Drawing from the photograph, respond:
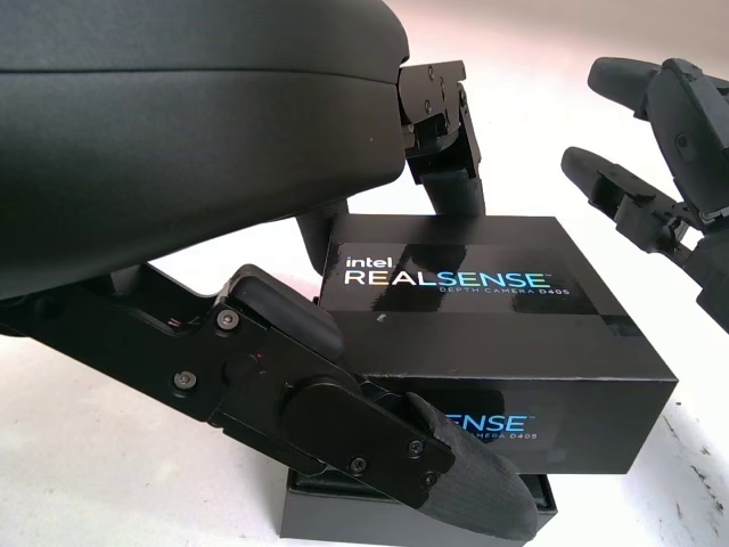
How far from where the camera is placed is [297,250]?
295 millimetres

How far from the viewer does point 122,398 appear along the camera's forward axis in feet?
0.645

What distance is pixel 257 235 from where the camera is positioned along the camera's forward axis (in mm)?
298

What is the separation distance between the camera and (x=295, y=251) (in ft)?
0.963
